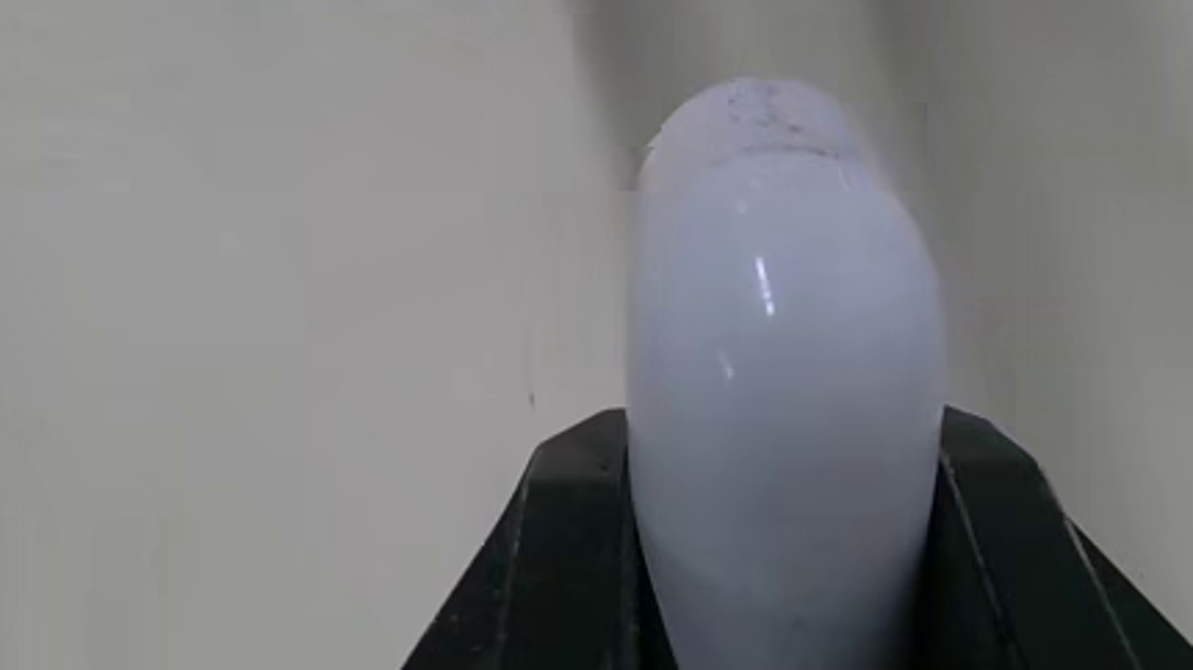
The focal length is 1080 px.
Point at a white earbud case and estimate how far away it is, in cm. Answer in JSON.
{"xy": [776, 411], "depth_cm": 6.4}
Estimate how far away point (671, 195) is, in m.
0.072
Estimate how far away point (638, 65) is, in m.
0.174
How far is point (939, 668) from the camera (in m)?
0.069
